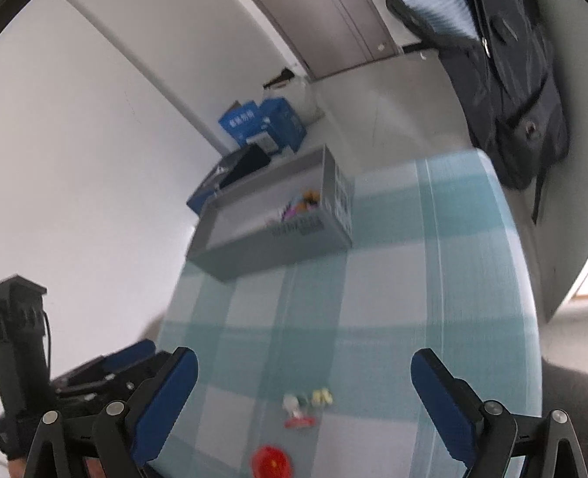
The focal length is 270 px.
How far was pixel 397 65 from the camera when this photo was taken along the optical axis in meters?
1.589

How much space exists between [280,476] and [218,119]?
1550 mm

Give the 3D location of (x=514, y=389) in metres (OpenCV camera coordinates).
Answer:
(0.138, 0.089, 0.104)

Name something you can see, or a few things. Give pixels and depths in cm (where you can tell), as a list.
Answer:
- red disc [272, 466]: 15.4 cm
- small pale-and-red charm bracelet [300, 422]

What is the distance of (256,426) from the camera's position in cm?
19.2

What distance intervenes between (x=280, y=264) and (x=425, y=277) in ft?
0.495

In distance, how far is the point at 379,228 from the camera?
9.74 inches

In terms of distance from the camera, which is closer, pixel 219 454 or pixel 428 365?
pixel 428 365

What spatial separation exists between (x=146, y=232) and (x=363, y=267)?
101.0 centimetres

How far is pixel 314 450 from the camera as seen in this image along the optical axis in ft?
0.507

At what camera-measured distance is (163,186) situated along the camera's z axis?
3.504ft

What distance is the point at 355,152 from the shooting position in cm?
112.7

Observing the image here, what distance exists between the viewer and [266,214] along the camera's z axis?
0.355m

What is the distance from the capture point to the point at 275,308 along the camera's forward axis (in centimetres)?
26.2

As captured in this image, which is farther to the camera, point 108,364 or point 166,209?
point 166,209

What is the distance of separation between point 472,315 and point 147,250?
1.102m

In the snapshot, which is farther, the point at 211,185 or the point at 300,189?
the point at 211,185

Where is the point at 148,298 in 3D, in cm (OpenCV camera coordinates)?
(-59.5, 22.4, 95.6)
